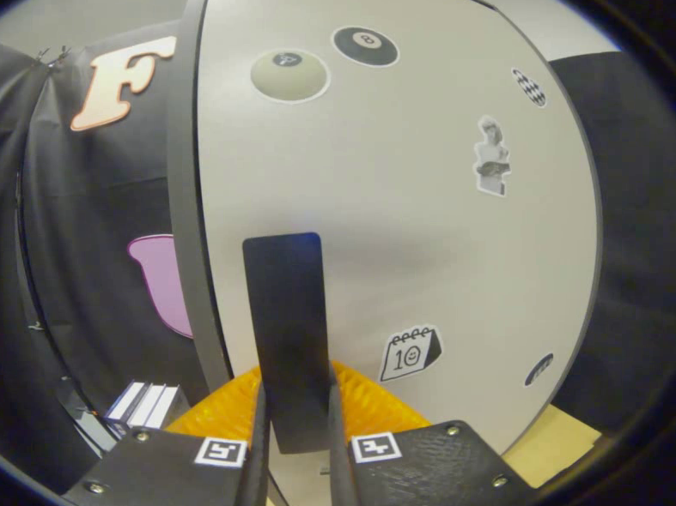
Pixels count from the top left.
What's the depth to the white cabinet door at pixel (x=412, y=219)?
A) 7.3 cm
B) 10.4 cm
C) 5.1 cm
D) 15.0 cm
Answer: D
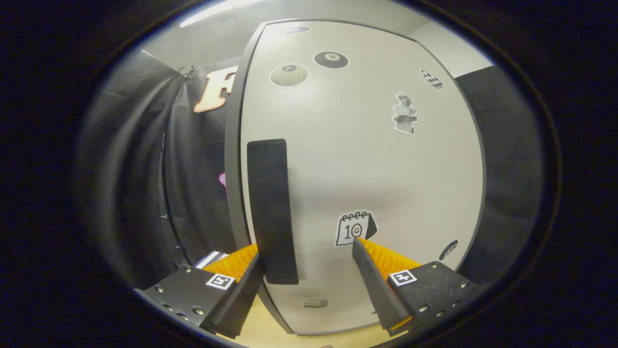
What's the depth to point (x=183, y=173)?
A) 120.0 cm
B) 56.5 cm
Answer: B
